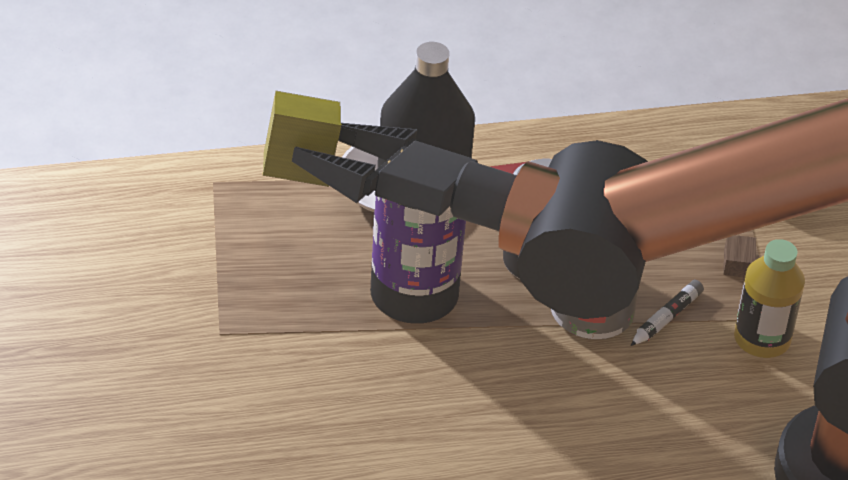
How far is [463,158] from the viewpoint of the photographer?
7.400ft

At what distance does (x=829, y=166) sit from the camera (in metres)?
2.060

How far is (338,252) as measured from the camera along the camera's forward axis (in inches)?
100.41

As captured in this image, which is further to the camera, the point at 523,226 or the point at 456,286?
the point at 456,286

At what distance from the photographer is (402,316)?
2483 millimetres

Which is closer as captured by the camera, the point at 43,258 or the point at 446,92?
the point at 446,92

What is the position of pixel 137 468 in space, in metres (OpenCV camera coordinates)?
(-0.263, 0.210, 2.341)

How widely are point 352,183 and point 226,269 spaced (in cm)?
38.3

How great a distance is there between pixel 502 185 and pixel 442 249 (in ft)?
0.797

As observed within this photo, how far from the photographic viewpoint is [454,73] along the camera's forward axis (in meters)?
3.848

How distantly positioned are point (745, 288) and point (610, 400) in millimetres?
169

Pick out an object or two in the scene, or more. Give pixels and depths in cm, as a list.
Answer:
- bottle (411, 236): 240.4 cm
- block (738, 255): 254.8 cm

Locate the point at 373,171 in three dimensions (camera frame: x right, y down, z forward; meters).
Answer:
(-0.043, -0.059, 2.196)

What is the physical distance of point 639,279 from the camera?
2150 mm

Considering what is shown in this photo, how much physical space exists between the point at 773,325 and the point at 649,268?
16.4cm

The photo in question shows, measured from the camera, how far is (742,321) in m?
2.468

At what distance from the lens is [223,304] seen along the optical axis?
8.173 ft

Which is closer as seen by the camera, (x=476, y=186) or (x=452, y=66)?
(x=476, y=186)
